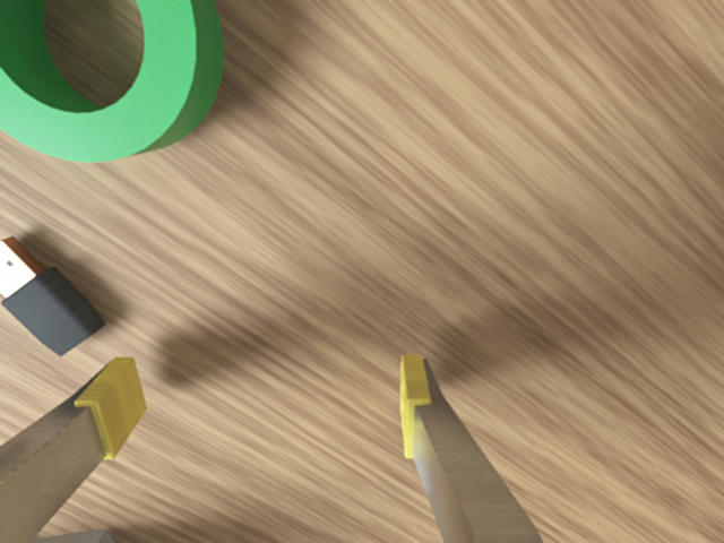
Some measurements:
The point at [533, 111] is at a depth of eleven centimetres.
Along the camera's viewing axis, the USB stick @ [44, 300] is twelve centimetres out.
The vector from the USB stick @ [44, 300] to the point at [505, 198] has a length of thirteen centimetres.
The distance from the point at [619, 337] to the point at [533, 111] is seven centimetres.
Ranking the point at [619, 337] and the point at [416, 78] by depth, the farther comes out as the point at [619, 337].
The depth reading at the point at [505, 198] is twelve centimetres.
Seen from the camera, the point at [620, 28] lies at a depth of ten centimetres.
